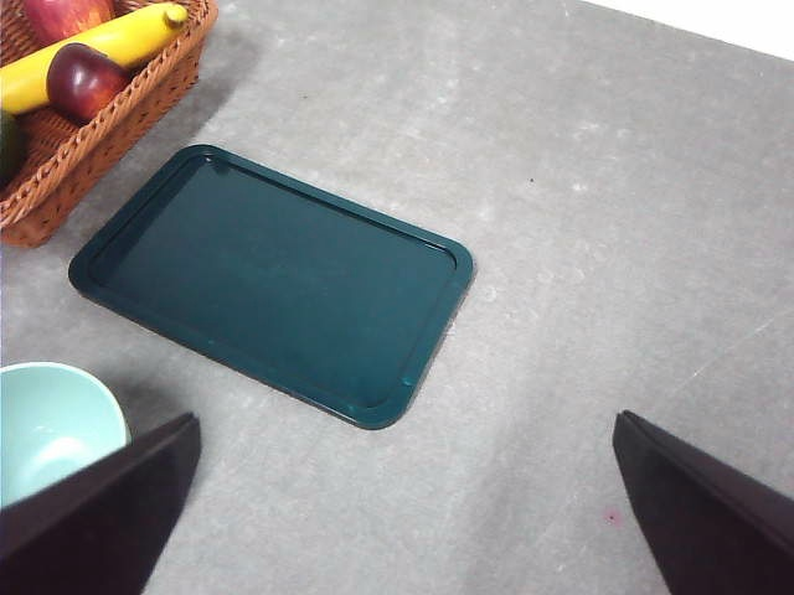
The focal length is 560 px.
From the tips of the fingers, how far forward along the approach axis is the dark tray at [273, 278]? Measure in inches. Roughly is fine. 11
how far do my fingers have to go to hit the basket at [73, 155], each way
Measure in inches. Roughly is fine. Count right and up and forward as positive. -9, 1, 12
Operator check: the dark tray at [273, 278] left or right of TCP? left
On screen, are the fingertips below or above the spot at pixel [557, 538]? above
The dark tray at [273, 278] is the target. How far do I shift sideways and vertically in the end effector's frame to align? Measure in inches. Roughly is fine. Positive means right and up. -4, -3
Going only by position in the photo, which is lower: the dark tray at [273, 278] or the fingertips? the fingertips
